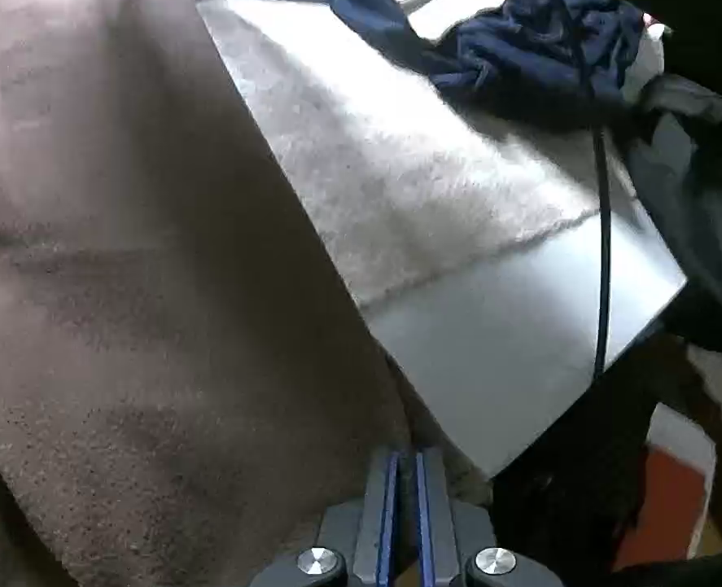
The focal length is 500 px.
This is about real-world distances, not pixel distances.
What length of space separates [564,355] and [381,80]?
0.15 m

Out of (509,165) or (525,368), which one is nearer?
(525,368)

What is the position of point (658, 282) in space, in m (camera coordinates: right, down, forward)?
(0.167, -0.008, 0.248)

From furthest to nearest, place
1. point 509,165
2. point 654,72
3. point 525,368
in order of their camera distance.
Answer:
point 654,72 > point 509,165 > point 525,368

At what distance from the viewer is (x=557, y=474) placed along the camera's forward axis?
57.2 centimetres

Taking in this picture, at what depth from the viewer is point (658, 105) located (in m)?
0.31

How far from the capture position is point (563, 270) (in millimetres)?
212

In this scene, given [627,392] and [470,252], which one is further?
[627,392]

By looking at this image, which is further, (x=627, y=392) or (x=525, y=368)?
(x=627, y=392)

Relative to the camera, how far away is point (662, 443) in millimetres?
615

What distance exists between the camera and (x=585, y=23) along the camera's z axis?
0.953 ft

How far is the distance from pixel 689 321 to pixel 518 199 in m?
0.18

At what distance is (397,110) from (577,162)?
0.400 feet

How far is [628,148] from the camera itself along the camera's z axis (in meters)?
0.30

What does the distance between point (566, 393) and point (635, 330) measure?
7.0cm

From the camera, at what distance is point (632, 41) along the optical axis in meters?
0.30

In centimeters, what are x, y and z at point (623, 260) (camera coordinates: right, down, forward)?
(13.9, -2.0, 24.2)

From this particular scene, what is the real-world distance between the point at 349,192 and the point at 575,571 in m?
0.59

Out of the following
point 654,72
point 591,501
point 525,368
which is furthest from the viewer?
point 591,501

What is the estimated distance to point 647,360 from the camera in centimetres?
68.9

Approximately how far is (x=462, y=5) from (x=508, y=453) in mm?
250

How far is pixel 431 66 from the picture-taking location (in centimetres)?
25.1

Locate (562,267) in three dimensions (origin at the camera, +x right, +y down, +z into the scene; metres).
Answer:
(0.089, -0.013, 0.212)
